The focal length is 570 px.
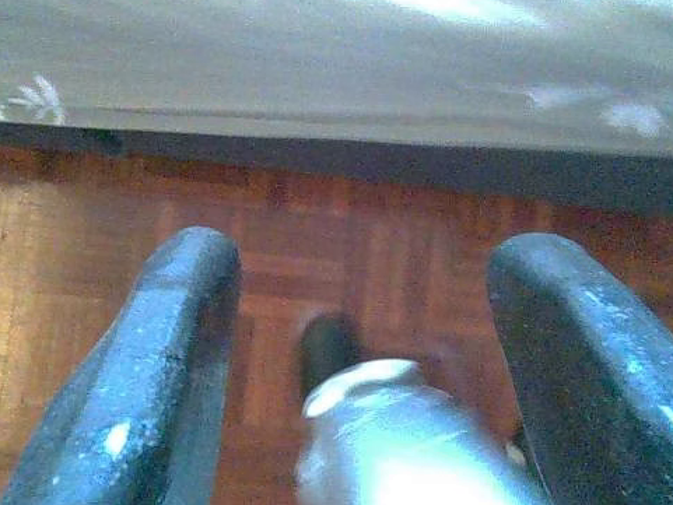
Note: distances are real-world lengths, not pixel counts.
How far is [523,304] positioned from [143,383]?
5.8 cm

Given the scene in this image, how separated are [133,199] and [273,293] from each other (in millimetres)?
195

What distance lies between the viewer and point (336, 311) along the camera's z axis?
26.70 inches

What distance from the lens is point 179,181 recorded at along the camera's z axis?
66.7 centimetres

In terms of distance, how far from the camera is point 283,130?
417 millimetres

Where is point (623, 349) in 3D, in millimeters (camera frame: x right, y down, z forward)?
(32, 11, 66)

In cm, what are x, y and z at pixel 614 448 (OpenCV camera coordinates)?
(3.1, 2.1, 6.4)

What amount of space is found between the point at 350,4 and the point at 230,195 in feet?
1.279

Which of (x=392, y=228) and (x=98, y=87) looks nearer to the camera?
(x=98, y=87)

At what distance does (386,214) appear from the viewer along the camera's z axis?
0.675 metres

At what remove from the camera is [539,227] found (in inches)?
27.16

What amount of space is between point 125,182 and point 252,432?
0.323m

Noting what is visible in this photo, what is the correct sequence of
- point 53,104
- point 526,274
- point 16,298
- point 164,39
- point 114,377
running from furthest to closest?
point 16,298, point 53,104, point 164,39, point 526,274, point 114,377

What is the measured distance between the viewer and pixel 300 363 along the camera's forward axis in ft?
2.208

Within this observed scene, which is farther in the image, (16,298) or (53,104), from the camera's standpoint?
(16,298)

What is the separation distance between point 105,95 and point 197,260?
0.365 metres

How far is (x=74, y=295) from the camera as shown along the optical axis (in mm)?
653

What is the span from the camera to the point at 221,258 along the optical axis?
91 mm

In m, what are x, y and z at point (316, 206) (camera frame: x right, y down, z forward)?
(-0.023, -0.054, 0.673)

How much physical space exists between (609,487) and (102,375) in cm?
5.8

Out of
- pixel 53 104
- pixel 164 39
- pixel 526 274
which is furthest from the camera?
pixel 53 104

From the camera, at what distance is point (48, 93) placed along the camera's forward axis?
0.399 metres

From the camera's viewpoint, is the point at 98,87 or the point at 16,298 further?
the point at 16,298
